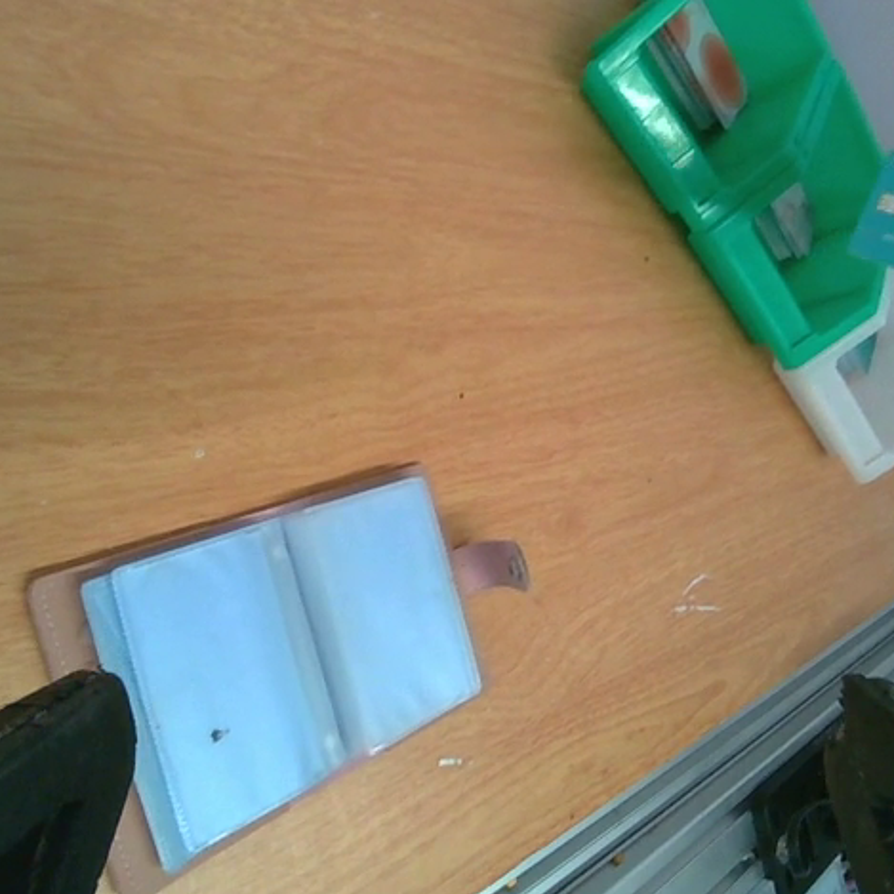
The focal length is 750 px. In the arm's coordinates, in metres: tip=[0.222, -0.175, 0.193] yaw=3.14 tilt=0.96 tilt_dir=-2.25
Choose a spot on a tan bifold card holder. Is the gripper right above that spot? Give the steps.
Tan bifold card holder: pixel (342, 576)
Going straight down, the gripper lands at: (86, 663)
Gap right in the image ≈ 0.082 m
Gap up in the image ≈ 0.031 m
Image right, in the arm's axes = (cos(yaw), sin(yaw)) = (cos(3.14), sin(3.14)) = (-1.000, 0.002)
Image up, in the arm's axes = (-sin(yaw), cos(yaw)) = (-0.002, -1.000)
Move = gap right × image right + gap up × image up = 0.082 × (-1.000, 0.002) + 0.031 × (-0.002, -1.000) = (-0.082, -0.031) m
Goal = tip + move = (0.222, -0.175) + (-0.082, -0.031) = (0.140, -0.206) m
Length of the move = √((-0.082)² + (-0.031)²) = 0.088 m
Lined up (within 0.02 m)? 0.088 ≥ 0.02, so no
